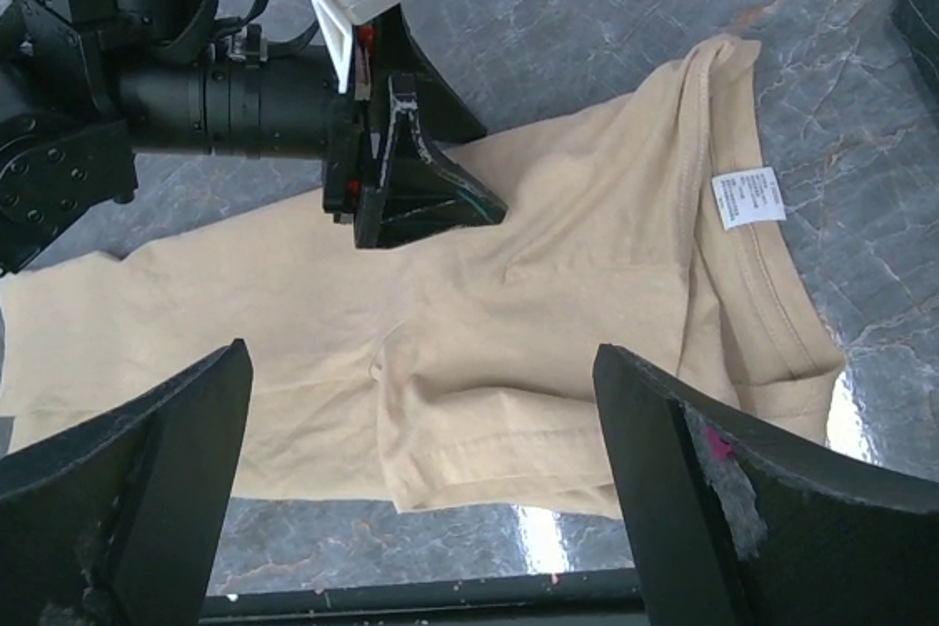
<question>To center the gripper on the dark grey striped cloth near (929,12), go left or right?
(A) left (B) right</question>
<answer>(B) right</answer>
